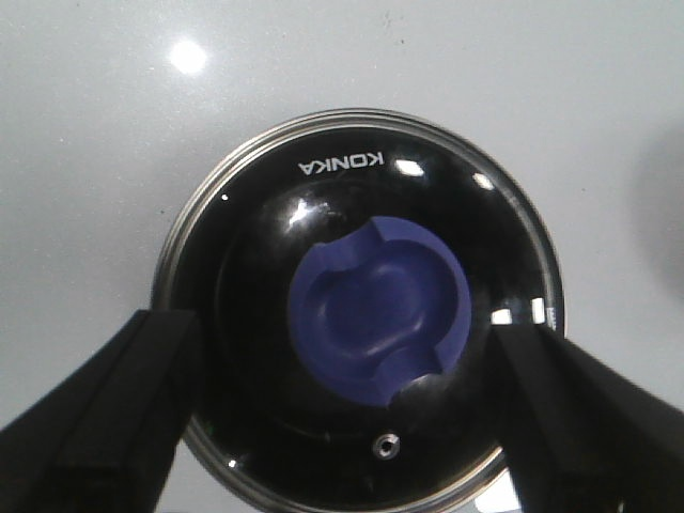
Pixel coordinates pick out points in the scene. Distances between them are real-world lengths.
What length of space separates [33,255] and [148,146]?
0.088m

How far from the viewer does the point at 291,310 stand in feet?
0.558

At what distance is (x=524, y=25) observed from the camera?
13.17 inches

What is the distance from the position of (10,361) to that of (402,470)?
8.74 inches

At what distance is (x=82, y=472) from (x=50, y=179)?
0.909ft

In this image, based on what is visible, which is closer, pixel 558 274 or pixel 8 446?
pixel 8 446

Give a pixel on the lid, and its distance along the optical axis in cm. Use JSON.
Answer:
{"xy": [352, 171], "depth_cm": 21.7}

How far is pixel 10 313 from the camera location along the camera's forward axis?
0.958 feet

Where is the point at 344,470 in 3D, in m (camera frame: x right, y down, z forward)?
(0.001, 0.092, 0.205)

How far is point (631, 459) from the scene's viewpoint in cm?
7.1

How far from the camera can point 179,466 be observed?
0.941 feet

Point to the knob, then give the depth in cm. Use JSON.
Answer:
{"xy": [378, 309], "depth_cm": 17.7}

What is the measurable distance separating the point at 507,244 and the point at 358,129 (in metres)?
0.080

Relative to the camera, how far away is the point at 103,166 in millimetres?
305

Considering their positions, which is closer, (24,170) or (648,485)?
(648,485)

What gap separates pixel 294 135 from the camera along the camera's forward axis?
223mm

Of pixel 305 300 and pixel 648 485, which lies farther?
pixel 305 300

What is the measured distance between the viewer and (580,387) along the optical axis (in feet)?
0.278

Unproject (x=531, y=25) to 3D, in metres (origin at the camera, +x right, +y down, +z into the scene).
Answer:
(0.120, -0.132, 0.335)
